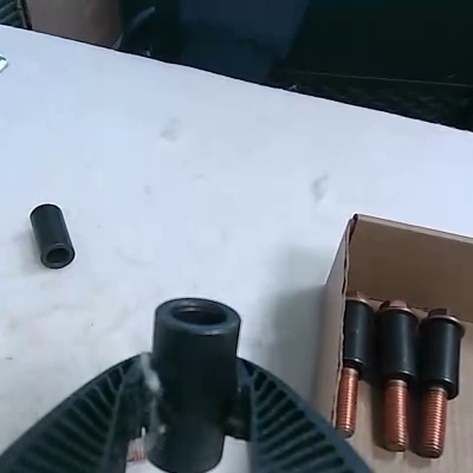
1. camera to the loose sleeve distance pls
0.272 m
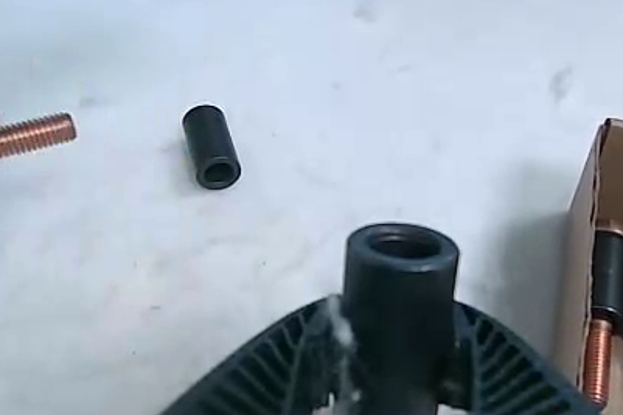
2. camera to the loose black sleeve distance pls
0.271 m
